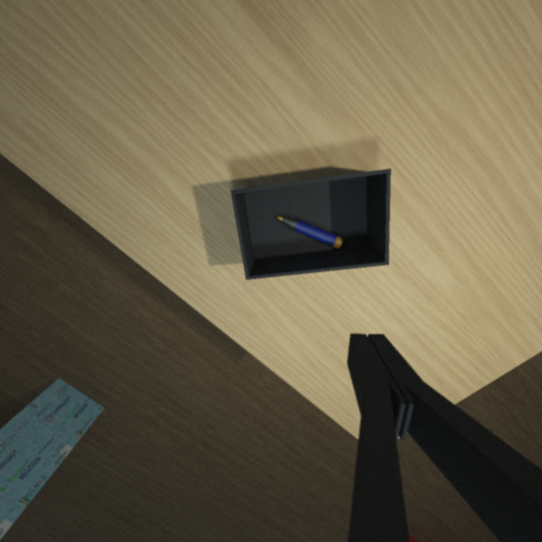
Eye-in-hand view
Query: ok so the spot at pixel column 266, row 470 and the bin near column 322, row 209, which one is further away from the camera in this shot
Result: The spot at pixel column 266, row 470, it's more distant.
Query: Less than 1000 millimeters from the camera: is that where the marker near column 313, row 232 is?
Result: Yes
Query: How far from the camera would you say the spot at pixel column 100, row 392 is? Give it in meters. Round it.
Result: Maybe 1.68 meters.
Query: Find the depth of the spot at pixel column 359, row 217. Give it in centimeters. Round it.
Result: Close to 40 centimeters.
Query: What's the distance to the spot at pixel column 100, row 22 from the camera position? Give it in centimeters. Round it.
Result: 34 centimeters or so.
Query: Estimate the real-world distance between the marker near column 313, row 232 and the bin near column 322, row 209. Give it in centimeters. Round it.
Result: Around 4 centimeters, point to point.
